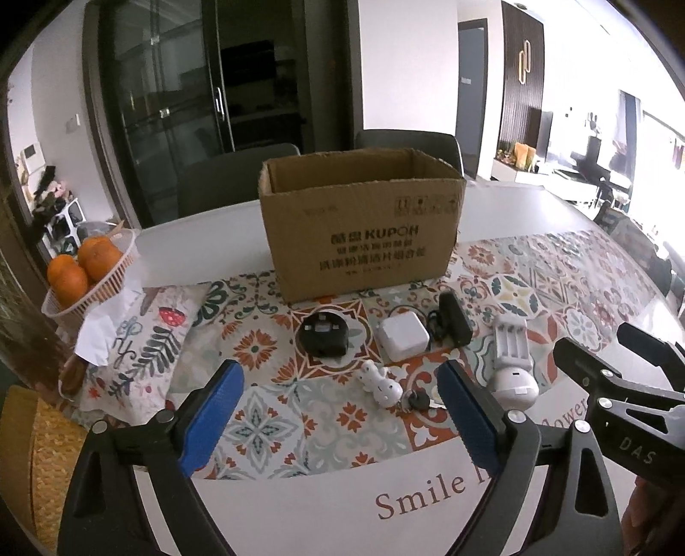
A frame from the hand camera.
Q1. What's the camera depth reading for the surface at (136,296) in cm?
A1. around 25.7 centimeters

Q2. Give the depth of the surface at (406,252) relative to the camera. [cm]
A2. around 31.3 centimeters

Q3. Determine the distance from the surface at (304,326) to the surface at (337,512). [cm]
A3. around 19.3 centimeters

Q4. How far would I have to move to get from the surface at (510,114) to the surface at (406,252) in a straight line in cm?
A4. around 292.3 centimeters

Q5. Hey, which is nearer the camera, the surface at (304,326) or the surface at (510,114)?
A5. the surface at (304,326)

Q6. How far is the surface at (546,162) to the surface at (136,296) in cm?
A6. around 370.4 centimeters

